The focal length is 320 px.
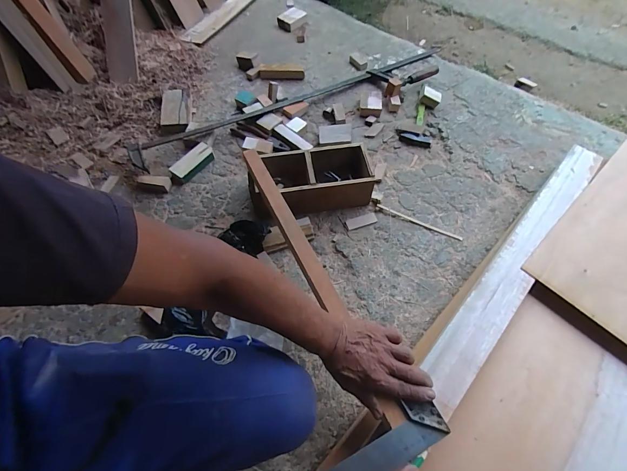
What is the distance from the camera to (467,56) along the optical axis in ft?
4.327

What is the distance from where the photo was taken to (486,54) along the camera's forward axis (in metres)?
1.309

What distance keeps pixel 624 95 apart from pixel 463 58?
1.881 ft

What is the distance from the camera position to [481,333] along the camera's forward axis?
1.811 feet

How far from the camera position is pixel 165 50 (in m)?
1.104

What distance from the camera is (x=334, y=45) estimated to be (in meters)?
1.145

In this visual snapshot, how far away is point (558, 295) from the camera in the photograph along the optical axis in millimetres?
586

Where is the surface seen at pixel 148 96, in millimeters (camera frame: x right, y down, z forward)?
(-509, -428, 970)

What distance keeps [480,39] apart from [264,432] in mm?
1644

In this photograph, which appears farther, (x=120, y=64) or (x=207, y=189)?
(x=120, y=64)

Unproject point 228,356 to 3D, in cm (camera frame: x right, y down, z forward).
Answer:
(-11.0, 15.7, 40.9)

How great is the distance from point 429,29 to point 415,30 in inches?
2.37

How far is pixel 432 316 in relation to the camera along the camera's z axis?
2.192 ft

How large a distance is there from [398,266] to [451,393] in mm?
288

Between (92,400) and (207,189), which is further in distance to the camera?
(207,189)

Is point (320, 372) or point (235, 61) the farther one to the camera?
point (235, 61)

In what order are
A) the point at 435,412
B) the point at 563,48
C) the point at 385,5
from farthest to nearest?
the point at 385,5 > the point at 563,48 > the point at 435,412

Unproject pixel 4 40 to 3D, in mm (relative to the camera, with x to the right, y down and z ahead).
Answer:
(-853, -538, 869)

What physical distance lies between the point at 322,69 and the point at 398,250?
2.406ft

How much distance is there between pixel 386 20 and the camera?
1.414 metres

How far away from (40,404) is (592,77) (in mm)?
1752

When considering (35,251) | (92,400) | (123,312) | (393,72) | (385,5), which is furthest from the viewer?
(385,5)

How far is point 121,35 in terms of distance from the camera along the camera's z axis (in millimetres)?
1071
